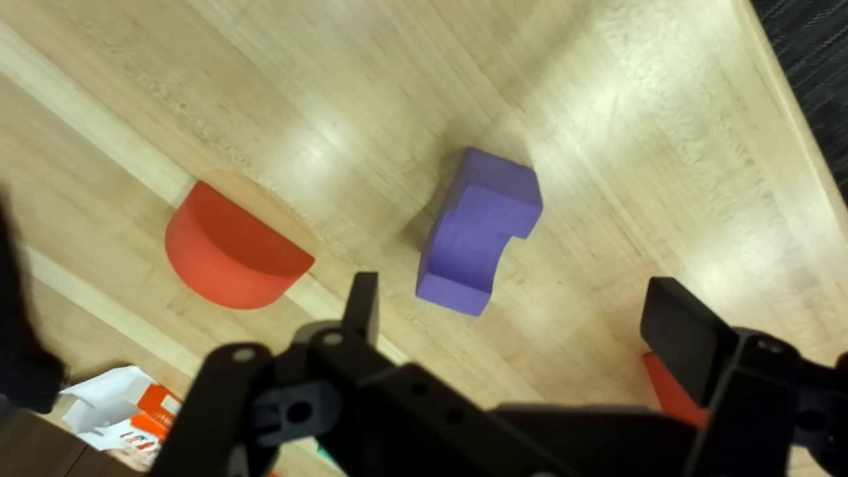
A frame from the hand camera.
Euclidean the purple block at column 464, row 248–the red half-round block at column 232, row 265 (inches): 5
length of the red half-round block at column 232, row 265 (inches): 3
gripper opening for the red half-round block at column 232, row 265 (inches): 2
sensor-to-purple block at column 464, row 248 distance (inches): 10
